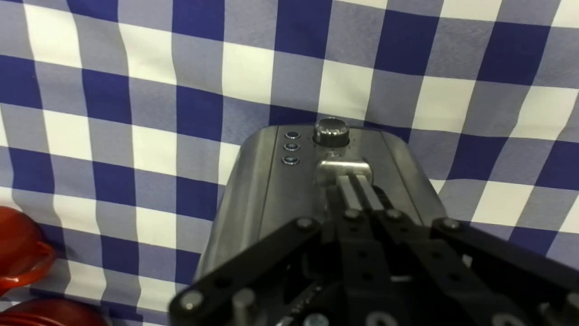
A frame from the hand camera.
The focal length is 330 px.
Measure the straight-line distance from the toaster located at x=294, y=198 to pixel x=288, y=215. (in inches) Return JSON.
=> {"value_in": 0.5}
Quick one: depth of pixel x=491, y=88 (inches)? Return JSON.
=> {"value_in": 10.5}
Tell me the distance from the viewpoint to the toaster located at x=294, y=198. (in inches) Return JSON.
=> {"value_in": 6.7}
What's the distance to pixel x=13, y=250 from the camera position (inches)? Return JSON.
=> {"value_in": 12.6}
depth from camera for pixel x=487, y=230
(in inches) Return JSON.
=> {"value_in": 12.7}
Under 5 in from the camera, pixel x=377, y=119? Return JSON.
=> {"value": false}
